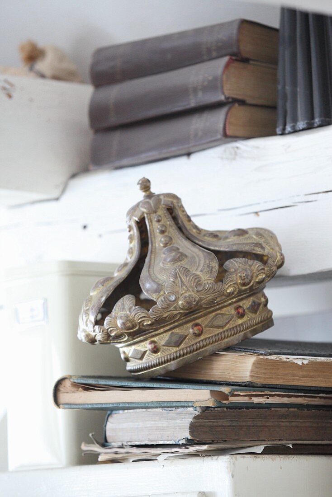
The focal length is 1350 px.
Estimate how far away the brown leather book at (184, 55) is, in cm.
163.9
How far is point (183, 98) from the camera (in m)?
1.63
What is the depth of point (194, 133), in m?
1.64
